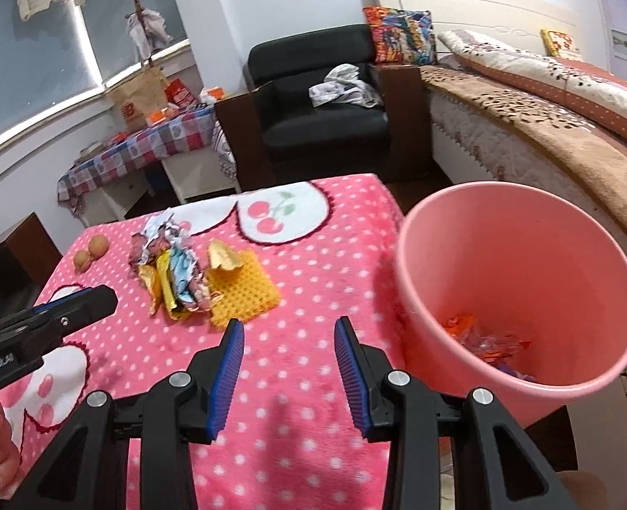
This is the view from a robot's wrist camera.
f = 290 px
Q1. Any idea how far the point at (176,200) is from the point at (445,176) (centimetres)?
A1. 157.5 centimetres

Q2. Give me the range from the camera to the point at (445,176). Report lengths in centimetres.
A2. 122.2 centimetres

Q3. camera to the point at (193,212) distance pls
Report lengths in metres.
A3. 0.373 metres

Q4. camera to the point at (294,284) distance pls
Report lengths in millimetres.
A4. 245 millimetres

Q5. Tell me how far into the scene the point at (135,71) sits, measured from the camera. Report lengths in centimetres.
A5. 153.7 centimetres

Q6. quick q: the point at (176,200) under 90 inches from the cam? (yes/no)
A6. Yes

